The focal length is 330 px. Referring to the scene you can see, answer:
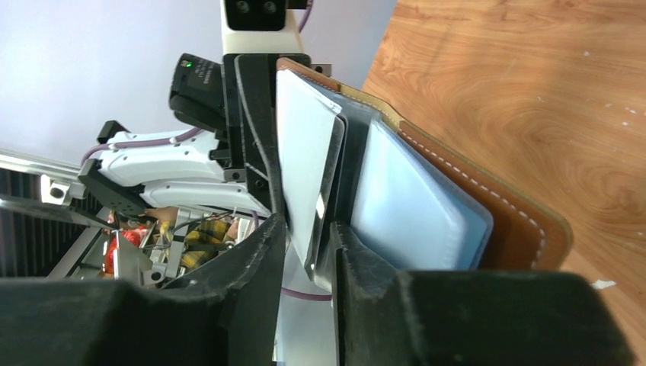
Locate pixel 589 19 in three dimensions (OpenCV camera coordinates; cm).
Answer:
(19.5, -11.7, 23.4)

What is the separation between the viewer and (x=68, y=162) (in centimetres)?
75.4

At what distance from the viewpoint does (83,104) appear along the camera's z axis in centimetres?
69.3

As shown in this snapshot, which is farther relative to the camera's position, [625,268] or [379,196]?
[625,268]

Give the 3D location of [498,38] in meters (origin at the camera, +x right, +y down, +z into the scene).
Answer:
(0.177, -0.141, 0.320)

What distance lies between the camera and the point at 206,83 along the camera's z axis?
0.967 feet

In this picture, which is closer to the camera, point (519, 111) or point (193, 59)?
point (519, 111)

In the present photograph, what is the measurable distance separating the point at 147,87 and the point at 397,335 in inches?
30.87

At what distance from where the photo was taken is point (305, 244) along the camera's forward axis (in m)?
0.163

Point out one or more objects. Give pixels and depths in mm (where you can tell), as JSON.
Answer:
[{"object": "leather cover", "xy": [526, 221], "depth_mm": 77}, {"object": "grey-blue pockets", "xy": [411, 206]}, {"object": "silver-grey credit card", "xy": [304, 160], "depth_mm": 156}]

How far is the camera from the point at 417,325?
0.101 feet

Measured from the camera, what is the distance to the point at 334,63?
704 millimetres

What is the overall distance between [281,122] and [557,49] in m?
0.230

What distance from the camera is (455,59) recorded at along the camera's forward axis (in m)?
0.381

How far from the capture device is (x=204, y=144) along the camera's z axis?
0.387 metres

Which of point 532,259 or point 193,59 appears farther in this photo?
point 193,59

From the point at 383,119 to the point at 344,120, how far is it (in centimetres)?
1.5

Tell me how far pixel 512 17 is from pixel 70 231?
5.297m
